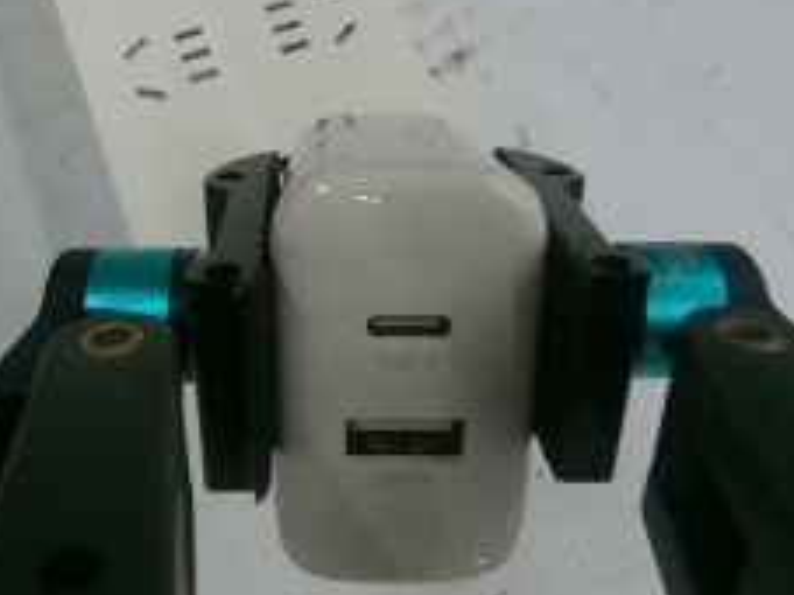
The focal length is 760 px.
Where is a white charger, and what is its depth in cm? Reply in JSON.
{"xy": [407, 365], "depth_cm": 9.7}
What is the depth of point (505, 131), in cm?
23.0
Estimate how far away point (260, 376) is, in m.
0.092
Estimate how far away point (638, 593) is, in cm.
20.0
